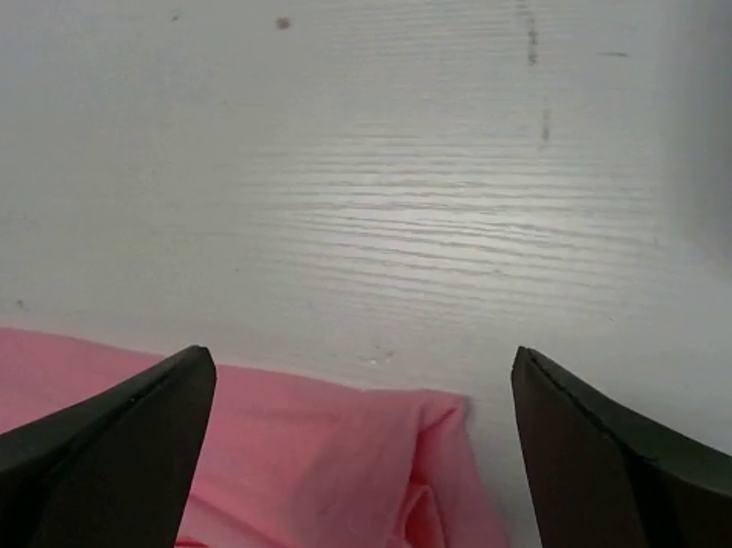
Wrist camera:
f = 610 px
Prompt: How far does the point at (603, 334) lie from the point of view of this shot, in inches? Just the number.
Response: 9.2

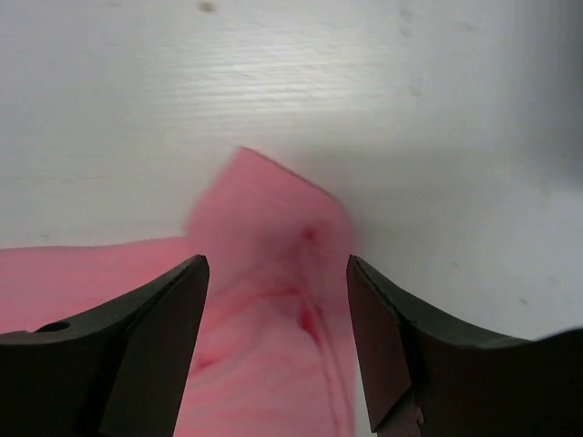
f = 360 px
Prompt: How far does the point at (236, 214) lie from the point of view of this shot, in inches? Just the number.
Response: 9.1

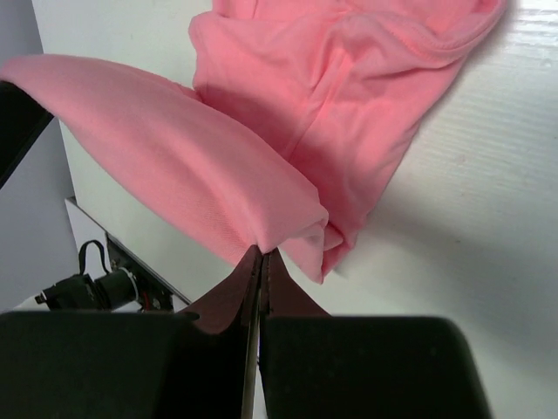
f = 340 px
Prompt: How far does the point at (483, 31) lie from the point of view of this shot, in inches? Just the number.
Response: 6.8

